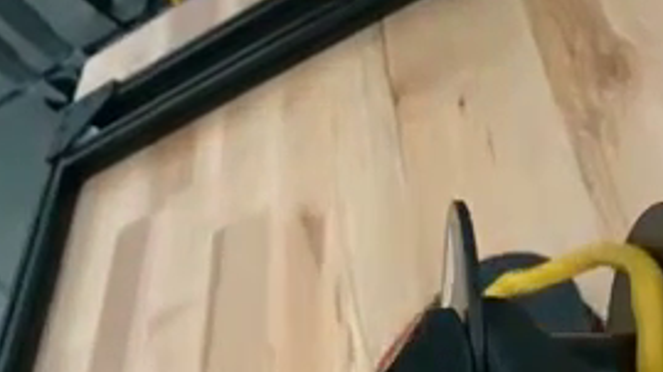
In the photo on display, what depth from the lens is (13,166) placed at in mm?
2650

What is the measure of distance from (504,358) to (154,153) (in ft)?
1.750

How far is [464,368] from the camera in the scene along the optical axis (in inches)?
3.23

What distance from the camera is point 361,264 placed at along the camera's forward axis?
1.331 ft

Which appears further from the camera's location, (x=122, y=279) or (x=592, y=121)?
(x=122, y=279)

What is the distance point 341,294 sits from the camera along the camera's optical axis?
400 millimetres

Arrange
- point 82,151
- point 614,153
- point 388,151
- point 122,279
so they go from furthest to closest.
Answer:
point 82,151 > point 122,279 > point 388,151 > point 614,153

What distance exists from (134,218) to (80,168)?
9.4 centimetres

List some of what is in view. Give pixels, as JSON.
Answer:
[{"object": "yellow cord", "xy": [656, 328]}]

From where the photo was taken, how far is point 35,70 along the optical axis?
105.58 inches

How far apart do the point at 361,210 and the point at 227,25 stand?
24.5 centimetres

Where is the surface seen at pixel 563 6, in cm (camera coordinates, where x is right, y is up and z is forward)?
(13.0, 10.0, 43.7)

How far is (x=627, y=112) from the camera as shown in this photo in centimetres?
36.5

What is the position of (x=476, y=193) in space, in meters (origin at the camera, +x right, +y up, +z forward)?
(0.073, -0.004, 0.390)

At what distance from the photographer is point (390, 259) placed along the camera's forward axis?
39.7 centimetres

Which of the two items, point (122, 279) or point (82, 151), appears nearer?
point (122, 279)

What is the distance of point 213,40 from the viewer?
607 mm

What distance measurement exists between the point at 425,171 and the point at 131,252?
8.57 inches
